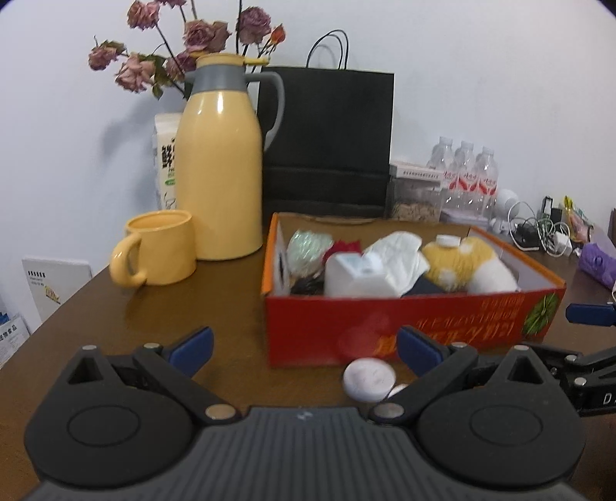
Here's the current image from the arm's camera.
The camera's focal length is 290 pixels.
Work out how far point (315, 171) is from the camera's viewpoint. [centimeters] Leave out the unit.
52.6

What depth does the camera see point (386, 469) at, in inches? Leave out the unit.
1.6

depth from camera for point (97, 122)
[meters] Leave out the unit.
0.565

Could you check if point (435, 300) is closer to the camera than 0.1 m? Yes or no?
no

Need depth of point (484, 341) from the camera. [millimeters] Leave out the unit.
236

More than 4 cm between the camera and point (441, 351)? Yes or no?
yes

